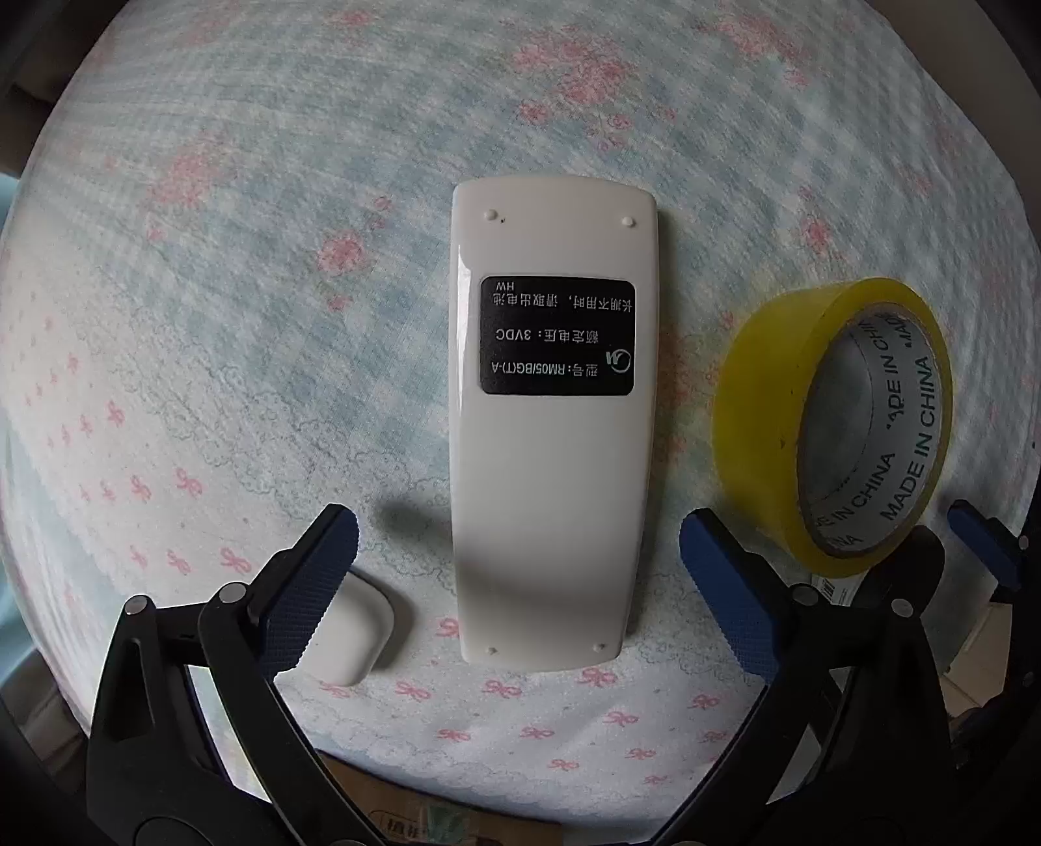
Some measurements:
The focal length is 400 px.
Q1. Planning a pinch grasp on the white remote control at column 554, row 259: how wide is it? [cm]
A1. The white remote control at column 554, row 259: about 5.3 centimetres.

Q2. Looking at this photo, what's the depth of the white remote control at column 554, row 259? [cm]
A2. Looks like 9.5 centimetres.

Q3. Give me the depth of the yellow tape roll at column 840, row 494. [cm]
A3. 11.9 centimetres.

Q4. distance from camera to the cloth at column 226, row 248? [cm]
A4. Its depth is about 10.5 centimetres.

